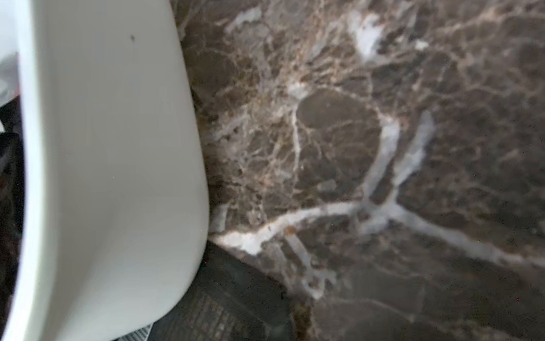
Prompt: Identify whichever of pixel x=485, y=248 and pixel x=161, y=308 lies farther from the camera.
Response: pixel x=161, y=308

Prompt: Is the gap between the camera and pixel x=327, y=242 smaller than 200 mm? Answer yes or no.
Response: yes

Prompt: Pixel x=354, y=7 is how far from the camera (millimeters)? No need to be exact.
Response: approx. 110 mm

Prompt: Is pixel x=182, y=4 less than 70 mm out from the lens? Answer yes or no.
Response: no

